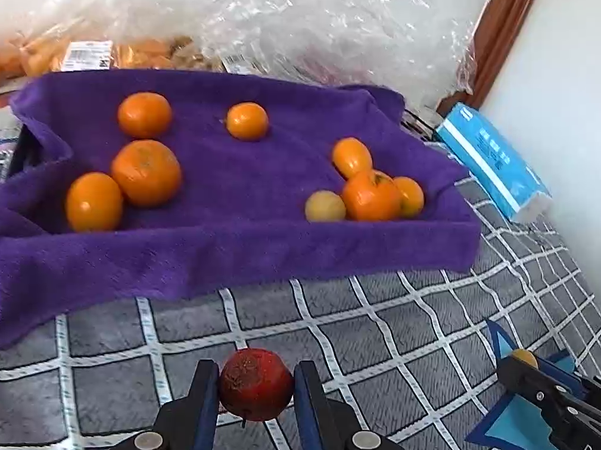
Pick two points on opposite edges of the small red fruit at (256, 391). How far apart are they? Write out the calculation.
True size ≈ 2.4 cm
Opposite edges: (256, 347), (256, 421)
Apparent size = 421 - 347 = 74 px
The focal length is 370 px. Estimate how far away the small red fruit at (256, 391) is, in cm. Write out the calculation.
Depth = focal length × true size / apparent size = 370 × 2.4 / 74 = 12.0 cm
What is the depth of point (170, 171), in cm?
20.1
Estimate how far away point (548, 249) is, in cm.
33.3
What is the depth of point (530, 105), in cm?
46.3
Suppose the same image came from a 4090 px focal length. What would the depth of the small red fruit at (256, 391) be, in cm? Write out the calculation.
Depth = focal length × true size / apparent size = 4090 × 2.4 / 74 = 132.6 cm
